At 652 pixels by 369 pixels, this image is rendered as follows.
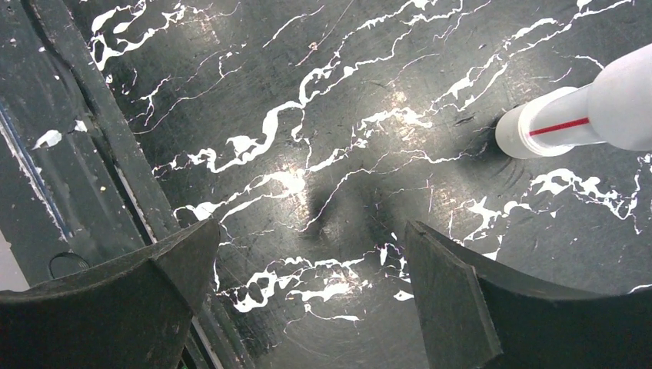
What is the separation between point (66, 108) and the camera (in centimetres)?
28.4

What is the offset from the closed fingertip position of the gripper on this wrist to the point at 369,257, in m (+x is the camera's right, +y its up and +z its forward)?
(0.040, -0.034, 0.099)

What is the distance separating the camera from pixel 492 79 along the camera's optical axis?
22.8cm

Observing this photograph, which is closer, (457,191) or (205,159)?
(457,191)

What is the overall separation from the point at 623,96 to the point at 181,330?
0.528ft

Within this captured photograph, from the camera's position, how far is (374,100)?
24.1 cm

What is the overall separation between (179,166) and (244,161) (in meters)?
0.06

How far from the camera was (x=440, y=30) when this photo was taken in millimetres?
232

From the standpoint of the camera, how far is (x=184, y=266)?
0.376 ft

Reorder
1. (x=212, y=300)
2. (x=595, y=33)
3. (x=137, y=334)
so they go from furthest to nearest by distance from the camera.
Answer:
(x=212, y=300) → (x=595, y=33) → (x=137, y=334)

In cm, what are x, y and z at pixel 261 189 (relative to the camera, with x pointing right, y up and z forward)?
(-5.1, -0.1, 25.8)

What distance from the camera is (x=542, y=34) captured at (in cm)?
22.2

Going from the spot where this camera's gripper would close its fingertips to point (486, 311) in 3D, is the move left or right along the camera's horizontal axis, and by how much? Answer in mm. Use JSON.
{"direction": "right", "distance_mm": 44}

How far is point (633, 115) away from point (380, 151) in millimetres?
152

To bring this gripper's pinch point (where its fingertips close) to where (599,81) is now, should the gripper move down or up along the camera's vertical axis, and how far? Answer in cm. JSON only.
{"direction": "up", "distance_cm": 5.4}

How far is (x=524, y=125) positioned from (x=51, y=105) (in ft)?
1.19

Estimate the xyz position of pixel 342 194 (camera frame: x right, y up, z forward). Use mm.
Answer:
(12, -5, 248)

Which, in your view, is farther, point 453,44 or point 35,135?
point 35,135

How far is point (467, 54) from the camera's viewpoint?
0.23m

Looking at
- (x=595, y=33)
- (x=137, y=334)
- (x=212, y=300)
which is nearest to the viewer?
(x=137, y=334)

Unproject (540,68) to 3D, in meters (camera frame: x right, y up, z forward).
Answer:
(0.145, 0.081, 0.223)

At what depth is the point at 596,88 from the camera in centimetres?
11.4

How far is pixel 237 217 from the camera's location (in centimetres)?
26.2

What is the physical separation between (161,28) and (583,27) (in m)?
0.31

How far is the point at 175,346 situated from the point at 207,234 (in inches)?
1.73

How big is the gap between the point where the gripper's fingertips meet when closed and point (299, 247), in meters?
0.11

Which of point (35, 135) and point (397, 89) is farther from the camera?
point (35, 135)
